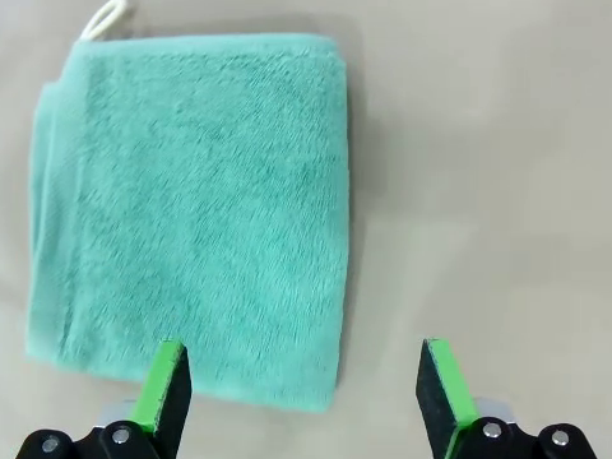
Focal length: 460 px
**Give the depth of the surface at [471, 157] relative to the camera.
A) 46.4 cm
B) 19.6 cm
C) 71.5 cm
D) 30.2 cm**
B)

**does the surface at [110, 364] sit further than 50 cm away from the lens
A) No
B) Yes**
A)

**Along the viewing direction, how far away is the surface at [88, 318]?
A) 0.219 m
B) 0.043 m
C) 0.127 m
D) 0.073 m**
A)

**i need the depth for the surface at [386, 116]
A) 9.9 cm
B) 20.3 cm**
B)

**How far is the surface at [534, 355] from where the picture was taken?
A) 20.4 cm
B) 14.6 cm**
A)

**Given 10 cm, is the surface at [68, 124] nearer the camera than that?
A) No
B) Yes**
A)

